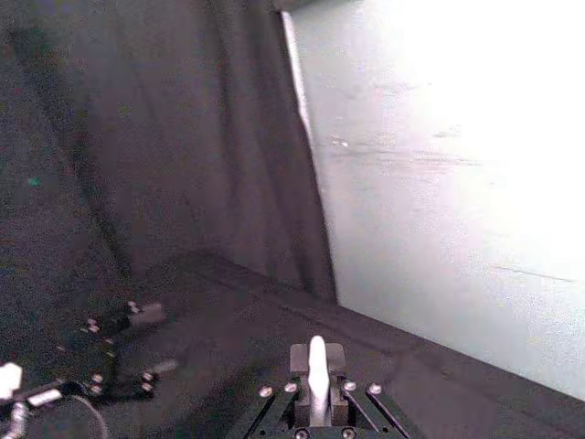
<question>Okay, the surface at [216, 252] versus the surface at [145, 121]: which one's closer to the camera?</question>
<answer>The surface at [145, 121] is nearer the lens.</answer>
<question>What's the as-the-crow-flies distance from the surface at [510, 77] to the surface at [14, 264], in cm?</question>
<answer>It comes to 90.3 cm.</answer>
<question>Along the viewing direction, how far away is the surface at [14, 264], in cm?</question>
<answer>Estimated at 66.0 cm.</answer>
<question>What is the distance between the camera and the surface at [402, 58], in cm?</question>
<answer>It's about 64.1 cm away.</answer>
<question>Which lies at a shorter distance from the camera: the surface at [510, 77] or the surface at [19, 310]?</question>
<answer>The surface at [510, 77] is closer to the camera.</answer>
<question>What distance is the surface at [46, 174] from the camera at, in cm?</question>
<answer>That's 66.1 cm.</answer>
